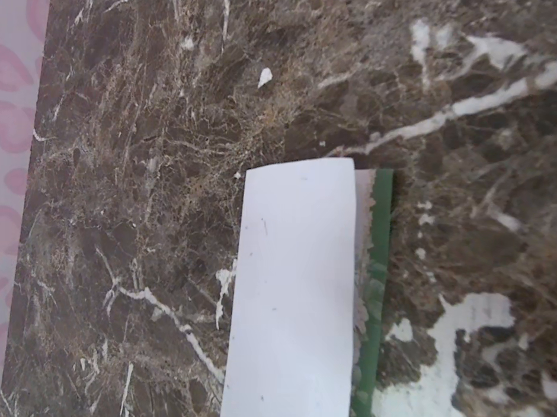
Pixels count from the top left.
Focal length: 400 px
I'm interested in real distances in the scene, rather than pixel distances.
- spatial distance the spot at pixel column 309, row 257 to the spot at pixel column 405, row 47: 0.089 meters
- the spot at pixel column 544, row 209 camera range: 0.127 meters
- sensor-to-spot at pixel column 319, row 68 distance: 0.192 meters
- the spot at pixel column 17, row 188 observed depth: 0.522 meters
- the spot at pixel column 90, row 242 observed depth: 0.333 meters
